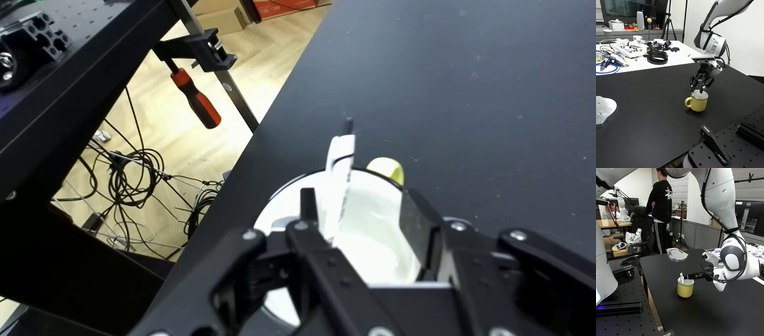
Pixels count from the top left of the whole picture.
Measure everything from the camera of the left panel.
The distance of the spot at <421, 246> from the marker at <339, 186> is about 5 cm.
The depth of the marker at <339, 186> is 17 cm.
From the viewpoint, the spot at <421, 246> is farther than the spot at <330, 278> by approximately 6 cm.
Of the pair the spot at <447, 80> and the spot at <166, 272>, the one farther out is the spot at <166, 272>.
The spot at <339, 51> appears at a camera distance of 44 cm.
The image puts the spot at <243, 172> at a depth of 36 cm.
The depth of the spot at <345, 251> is 17 cm.
